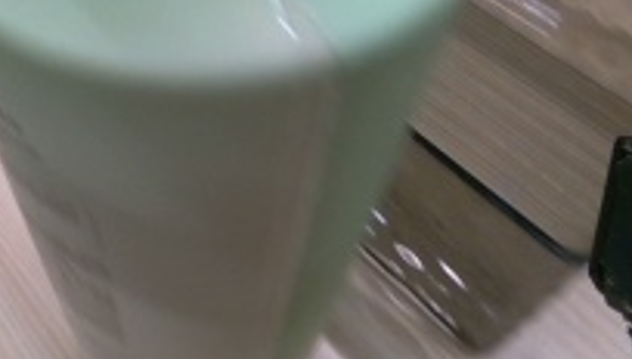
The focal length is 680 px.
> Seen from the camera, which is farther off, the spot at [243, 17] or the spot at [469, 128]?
the spot at [469, 128]
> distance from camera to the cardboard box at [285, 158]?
I can't tell, because I don't see any cardboard box.
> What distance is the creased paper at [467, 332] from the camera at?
I don't see any creased paper in this image.
